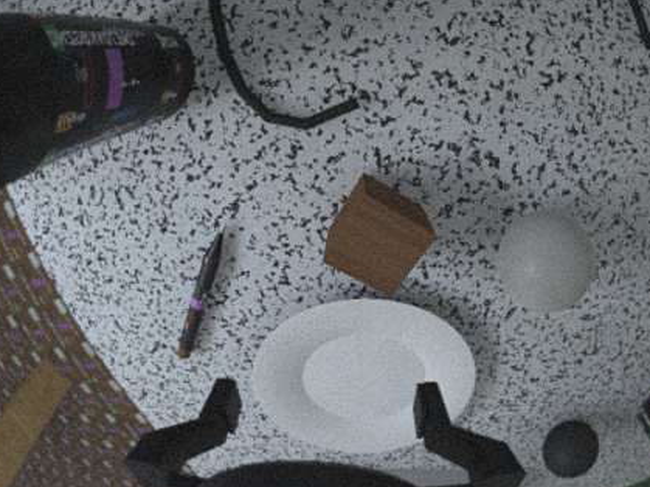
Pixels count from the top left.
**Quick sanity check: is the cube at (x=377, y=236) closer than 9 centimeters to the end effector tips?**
yes

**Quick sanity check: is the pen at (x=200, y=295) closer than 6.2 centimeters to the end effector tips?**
no

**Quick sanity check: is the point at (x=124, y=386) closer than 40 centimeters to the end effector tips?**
yes

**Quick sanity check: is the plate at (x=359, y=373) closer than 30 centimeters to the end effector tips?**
yes

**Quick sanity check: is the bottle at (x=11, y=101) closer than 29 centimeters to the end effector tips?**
yes

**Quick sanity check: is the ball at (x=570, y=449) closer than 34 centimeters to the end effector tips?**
yes

